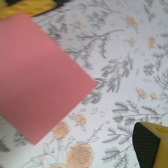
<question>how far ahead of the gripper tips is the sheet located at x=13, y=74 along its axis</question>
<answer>0.108 meters</answer>
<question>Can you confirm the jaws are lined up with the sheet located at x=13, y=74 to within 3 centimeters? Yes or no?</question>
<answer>no</answer>
